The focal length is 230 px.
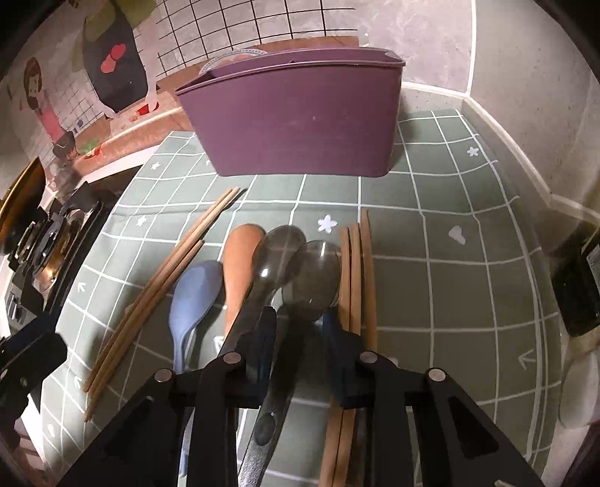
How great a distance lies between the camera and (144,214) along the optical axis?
0.712 feet

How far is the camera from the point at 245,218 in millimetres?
182

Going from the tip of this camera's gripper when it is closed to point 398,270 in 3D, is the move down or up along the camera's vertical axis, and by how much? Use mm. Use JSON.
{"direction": "up", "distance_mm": 26}

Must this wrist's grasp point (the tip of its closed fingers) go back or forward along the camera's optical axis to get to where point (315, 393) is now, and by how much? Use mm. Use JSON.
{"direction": "back", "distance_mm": 23}

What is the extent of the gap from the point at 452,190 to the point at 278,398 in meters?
0.204

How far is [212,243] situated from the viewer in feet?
0.574

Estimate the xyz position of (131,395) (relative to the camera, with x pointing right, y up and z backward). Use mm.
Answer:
(-122, -103, -111)

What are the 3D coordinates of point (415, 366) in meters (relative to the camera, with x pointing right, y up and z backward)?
(0.064, -0.062, -0.105)

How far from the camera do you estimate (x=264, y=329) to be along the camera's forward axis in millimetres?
98

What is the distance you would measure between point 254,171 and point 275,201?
50 mm

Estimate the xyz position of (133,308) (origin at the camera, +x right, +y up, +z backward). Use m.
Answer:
(-0.133, -0.044, -0.147)

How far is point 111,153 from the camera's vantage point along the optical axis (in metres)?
0.359

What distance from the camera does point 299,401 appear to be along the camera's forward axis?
4.15 inches

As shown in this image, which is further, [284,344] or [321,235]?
[321,235]

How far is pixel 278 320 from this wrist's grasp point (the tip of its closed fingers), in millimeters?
14

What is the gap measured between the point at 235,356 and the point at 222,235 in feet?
0.389

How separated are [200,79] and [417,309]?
0.271 m

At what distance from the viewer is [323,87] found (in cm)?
12.9

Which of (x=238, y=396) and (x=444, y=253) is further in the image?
(x=444, y=253)

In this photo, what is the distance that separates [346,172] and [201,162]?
18.2 centimetres

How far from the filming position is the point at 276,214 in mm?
179

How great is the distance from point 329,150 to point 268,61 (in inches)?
4.74

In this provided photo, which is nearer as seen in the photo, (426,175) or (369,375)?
(369,375)

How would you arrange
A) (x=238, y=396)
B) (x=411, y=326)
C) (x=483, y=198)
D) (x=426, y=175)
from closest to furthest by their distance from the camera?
(x=238, y=396), (x=411, y=326), (x=483, y=198), (x=426, y=175)

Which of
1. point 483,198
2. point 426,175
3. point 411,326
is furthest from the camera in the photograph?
point 426,175

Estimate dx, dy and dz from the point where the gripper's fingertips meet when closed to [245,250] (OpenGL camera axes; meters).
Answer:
(-0.038, 0.039, -0.025)

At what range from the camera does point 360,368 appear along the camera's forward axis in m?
0.075
